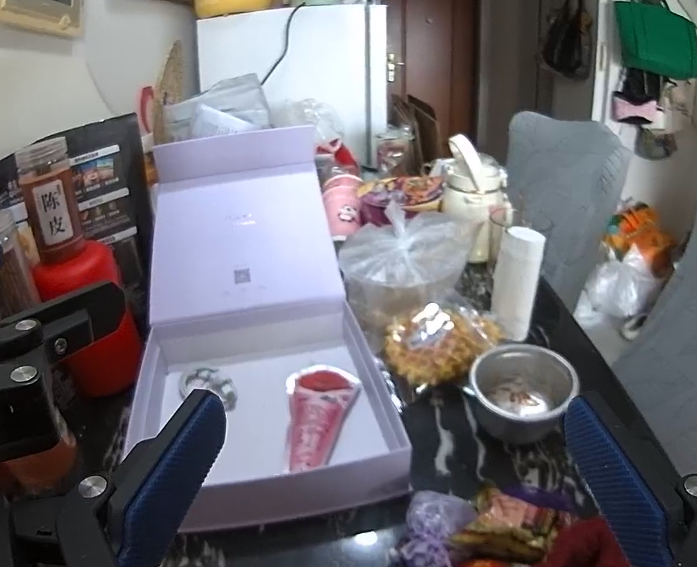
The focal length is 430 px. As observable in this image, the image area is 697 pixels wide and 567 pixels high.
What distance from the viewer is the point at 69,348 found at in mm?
110

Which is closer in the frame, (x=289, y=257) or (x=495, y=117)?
(x=289, y=257)

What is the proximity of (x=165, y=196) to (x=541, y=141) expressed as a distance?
2.542 ft

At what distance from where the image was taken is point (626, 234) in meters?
1.732

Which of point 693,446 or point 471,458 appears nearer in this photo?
point 471,458

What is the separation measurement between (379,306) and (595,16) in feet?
6.468

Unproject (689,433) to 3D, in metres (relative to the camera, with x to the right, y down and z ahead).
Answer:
(0.465, 0.218, 0.439)

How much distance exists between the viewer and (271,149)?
56.7 cm

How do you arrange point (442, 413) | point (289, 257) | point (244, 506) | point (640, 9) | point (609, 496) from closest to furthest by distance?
point (609, 496) → point (244, 506) → point (442, 413) → point (289, 257) → point (640, 9)

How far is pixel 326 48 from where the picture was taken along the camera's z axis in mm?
1002

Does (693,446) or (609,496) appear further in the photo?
(693,446)

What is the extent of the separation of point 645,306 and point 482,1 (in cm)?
306.9

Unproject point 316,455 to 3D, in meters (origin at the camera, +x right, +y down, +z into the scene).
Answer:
(-0.029, 0.145, 0.347)

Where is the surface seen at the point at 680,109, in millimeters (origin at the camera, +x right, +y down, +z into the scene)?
(1593, -846, 1526)

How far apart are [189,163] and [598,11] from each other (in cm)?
190.7

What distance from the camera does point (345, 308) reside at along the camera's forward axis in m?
0.475

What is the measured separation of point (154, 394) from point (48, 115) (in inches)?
19.25

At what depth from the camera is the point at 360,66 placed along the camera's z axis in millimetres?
1035

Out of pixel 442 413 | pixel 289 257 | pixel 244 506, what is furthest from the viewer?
pixel 289 257

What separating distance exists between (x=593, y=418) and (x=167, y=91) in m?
0.831

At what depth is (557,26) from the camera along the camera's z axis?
71.51 inches

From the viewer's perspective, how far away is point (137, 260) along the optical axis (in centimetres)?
50.0

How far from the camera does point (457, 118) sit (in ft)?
12.502
